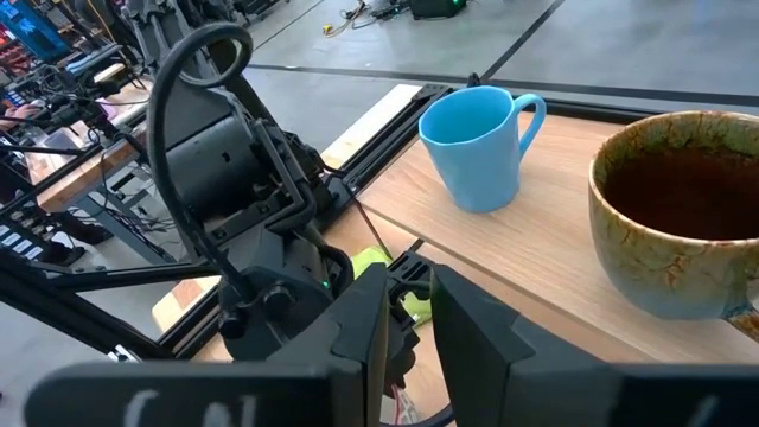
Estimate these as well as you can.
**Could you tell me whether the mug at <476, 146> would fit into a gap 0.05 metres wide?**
no

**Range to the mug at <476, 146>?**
From where the picture was taken, the mug at <476, 146> is about 0.326 metres away.

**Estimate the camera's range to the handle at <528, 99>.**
The handle at <528, 99> sits 0.350 metres from the camera.

